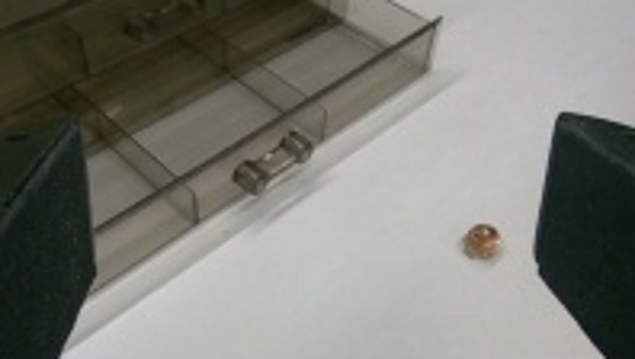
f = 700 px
Compare pixel 110,225 with pixel 287,161: which one is closer to the camera? Answer in a sentence.
From the camera's viewpoint, the closer of pixel 110,225 and pixel 287,161 is pixel 110,225.
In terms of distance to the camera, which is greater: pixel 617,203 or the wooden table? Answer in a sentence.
I can't tell, because I don't see any wooden table.
What is the depth value of pixel 347,238? Round it. Answer in a sentence.
The range from the camera to pixel 347,238 is 11 inches.
